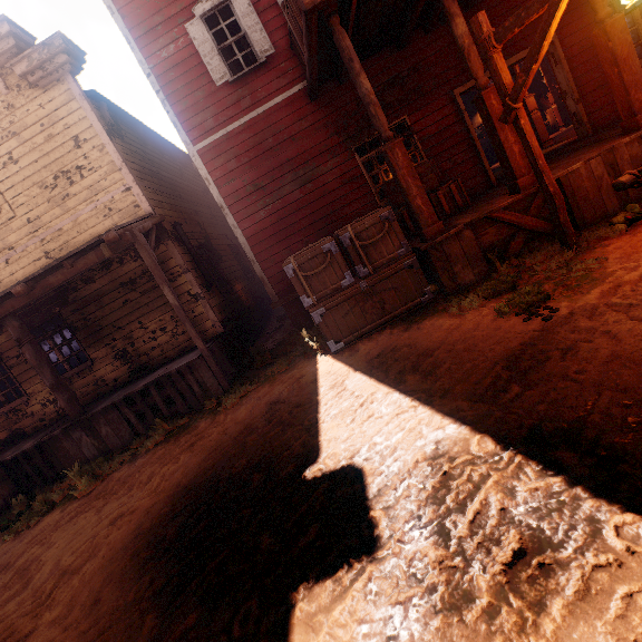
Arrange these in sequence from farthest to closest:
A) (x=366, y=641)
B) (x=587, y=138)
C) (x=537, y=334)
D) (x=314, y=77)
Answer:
(x=587, y=138) → (x=314, y=77) → (x=537, y=334) → (x=366, y=641)

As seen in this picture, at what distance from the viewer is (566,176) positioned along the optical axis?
5521mm

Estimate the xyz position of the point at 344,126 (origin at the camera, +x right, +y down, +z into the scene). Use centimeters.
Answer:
(54, -443, 796)

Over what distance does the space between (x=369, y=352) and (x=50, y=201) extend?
822 cm

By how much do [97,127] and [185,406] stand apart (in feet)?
21.3

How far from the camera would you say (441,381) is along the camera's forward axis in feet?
12.2

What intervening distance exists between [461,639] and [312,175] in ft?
26.7

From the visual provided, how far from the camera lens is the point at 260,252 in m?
8.56

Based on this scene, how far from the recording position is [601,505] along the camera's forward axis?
1.90 metres

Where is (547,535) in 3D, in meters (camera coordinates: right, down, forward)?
(1.17, 1.10, 1.91)

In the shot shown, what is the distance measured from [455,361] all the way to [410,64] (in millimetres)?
7196

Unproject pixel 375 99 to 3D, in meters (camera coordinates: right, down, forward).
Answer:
(0.83, -3.43, 5.40)

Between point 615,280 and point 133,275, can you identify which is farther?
point 133,275

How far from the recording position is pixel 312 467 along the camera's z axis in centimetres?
350

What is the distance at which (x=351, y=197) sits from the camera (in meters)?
8.32

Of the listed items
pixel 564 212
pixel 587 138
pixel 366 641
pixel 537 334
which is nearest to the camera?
pixel 366 641

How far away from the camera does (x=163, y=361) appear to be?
9.00 m

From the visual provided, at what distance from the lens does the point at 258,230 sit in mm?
8433

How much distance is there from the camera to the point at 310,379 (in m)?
5.71

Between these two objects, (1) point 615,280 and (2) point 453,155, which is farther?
(2) point 453,155

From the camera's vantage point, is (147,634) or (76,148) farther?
(76,148)

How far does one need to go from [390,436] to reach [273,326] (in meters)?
9.52

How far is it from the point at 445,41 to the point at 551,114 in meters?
12.0
